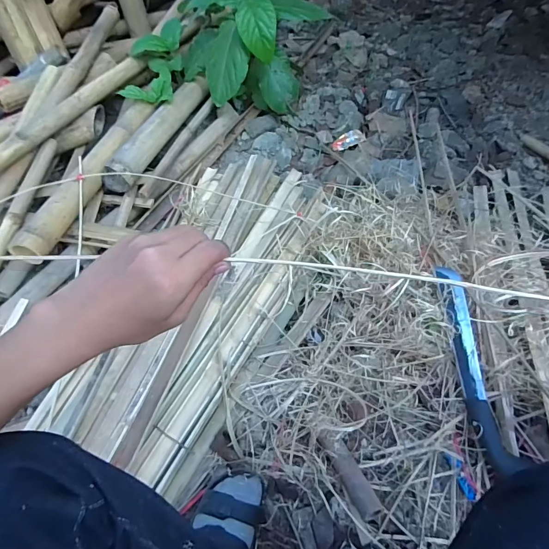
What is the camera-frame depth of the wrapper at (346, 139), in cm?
118.2
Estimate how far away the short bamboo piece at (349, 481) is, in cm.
60.3
